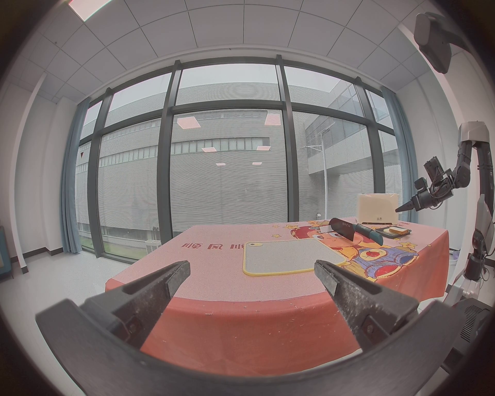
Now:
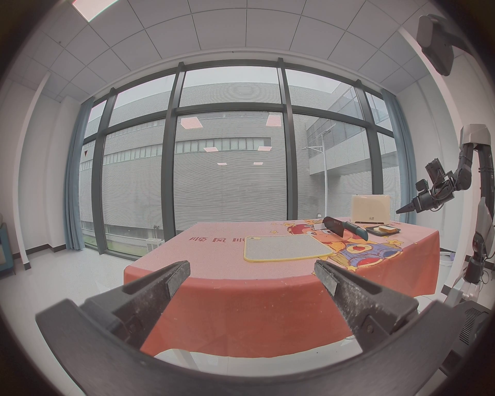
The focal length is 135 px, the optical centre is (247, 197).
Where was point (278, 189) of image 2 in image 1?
[277, 189]
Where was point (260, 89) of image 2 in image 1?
[259, 87]
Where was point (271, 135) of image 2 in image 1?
[269, 135]
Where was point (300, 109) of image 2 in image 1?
[300, 106]
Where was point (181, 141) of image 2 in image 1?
[179, 142]
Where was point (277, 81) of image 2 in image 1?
[276, 79]
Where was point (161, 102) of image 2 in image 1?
[157, 102]
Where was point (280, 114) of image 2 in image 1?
[279, 112]
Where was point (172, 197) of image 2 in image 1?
[169, 199]
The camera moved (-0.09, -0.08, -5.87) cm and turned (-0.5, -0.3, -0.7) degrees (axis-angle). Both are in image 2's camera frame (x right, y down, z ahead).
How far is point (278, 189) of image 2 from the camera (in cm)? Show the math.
Same point in image 1: (277, 189)
Lens distortion: small
Without the rotation = (277, 189) rotated by (0.5, 0.3, 0.7) degrees = (278, 188)
Shift in y = 188 - 189 = -1 px, too small to triangulate
Depth by eye: about 160.9 cm
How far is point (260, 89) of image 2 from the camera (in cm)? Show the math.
Same point in image 1: (259, 87)
Lens distortion: too large to triangulate
Depth by eye: about 154.5 cm
